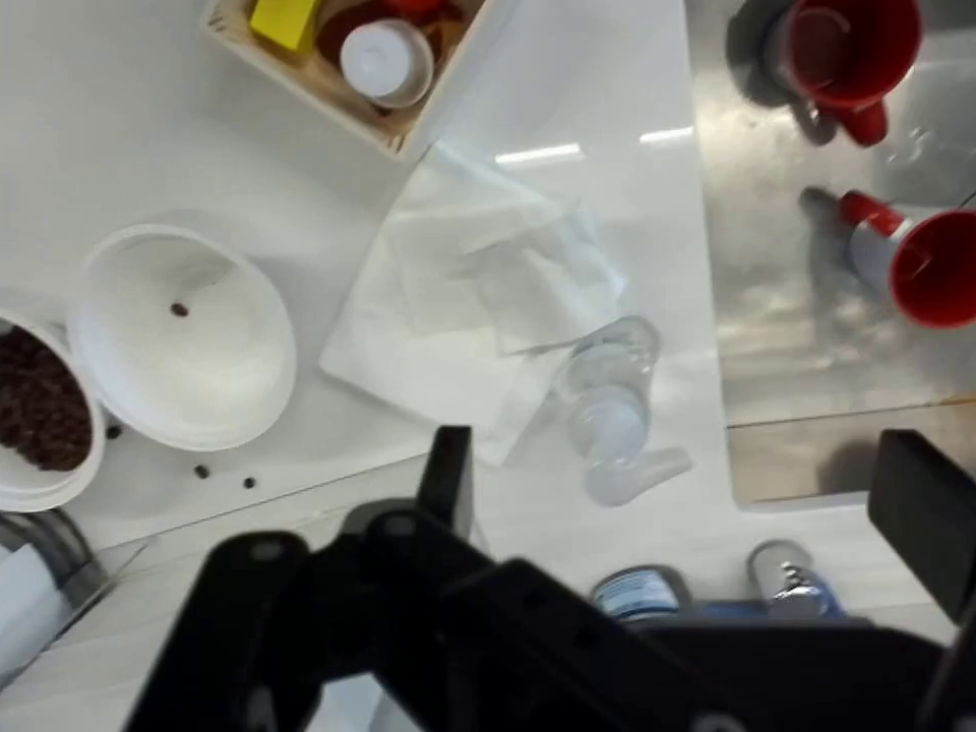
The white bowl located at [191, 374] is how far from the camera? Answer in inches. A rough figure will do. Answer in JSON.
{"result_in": 22}
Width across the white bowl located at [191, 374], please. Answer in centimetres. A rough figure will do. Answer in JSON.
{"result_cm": 14}
